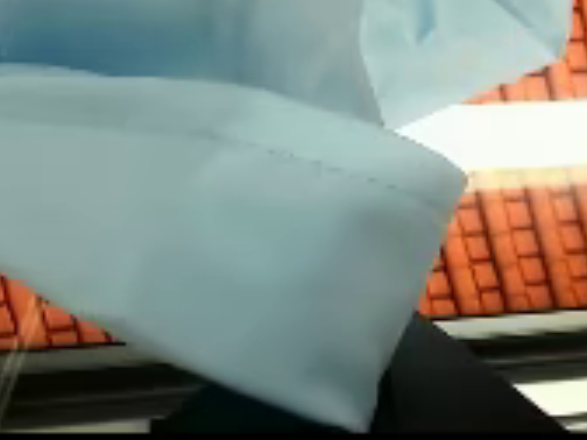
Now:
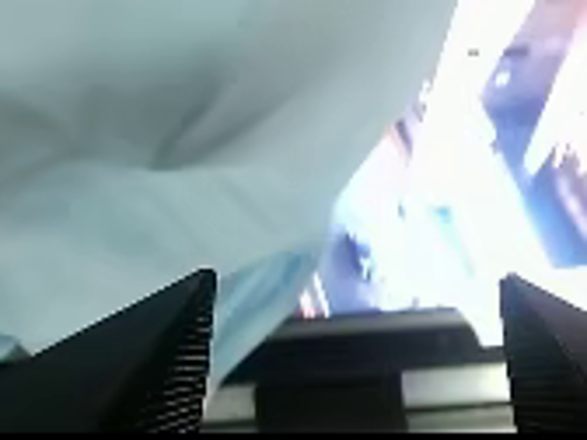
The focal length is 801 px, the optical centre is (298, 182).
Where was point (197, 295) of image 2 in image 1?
on the gripper
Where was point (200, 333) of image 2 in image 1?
on the gripper
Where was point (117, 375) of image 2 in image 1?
on the gripper
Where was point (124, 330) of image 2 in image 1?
on the gripper
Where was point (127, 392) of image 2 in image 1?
on the gripper
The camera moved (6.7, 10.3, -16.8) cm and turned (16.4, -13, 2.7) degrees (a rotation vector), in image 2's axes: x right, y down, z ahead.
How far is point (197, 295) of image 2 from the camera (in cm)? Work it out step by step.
Match in image 1: it moves with the camera, so can't triangulate
Estimated depth ≈ 16.3 cm
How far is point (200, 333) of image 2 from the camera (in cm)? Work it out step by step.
Match in image 1: it moves with the camera, so can't triangulate
Estimated depth ≈ 16.2 cm
